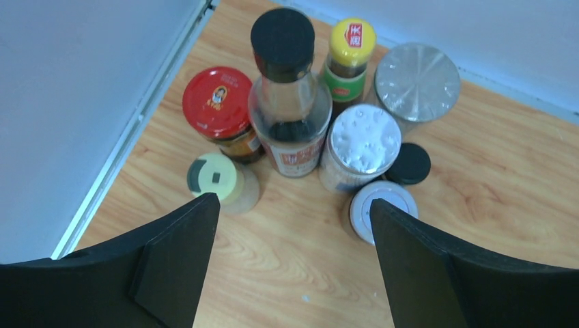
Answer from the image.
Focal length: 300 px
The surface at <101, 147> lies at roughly 41.3 centimetres from the camera.
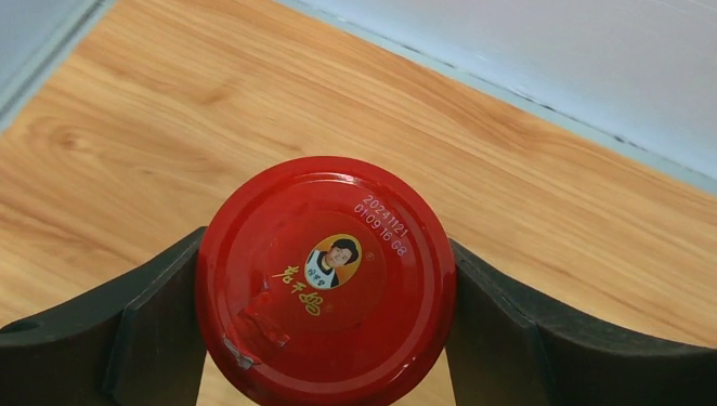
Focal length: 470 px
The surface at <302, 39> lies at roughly 30.5 centimetres from the camera.
